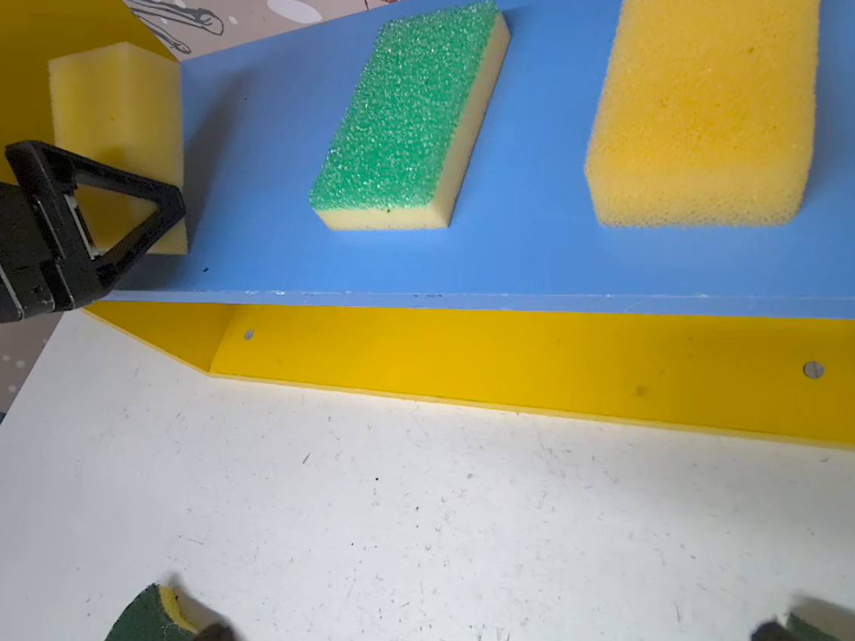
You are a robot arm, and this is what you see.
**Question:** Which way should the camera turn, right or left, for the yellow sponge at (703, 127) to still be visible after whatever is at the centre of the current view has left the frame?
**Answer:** right

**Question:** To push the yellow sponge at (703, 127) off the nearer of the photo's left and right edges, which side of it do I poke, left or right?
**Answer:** left

